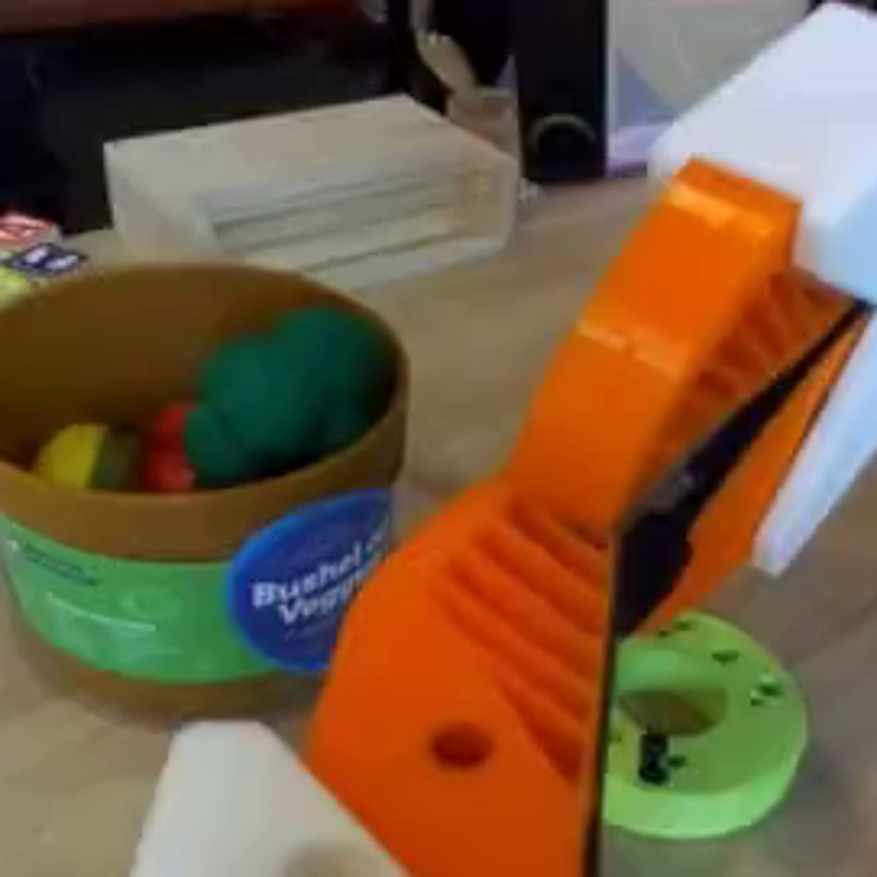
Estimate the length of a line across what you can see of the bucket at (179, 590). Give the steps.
Real size ≈ 15.9 cm
Edges: (173, 266), (173, 716)
Apparent size = 716 - 266 = 450 px
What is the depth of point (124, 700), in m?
0.383
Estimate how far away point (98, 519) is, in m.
0.321
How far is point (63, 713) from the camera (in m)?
0.390
